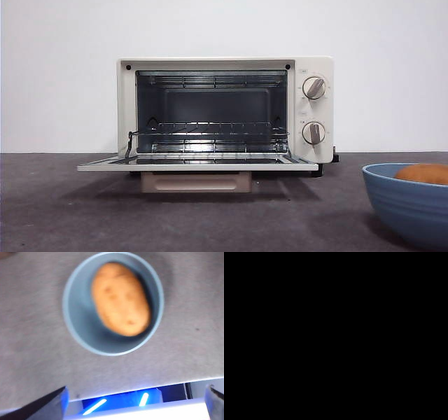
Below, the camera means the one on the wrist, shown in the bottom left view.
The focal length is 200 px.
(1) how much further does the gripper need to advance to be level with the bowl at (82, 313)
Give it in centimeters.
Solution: 15.2 centimeters
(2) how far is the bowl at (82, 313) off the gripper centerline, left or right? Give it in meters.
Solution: left by 0.075 meters
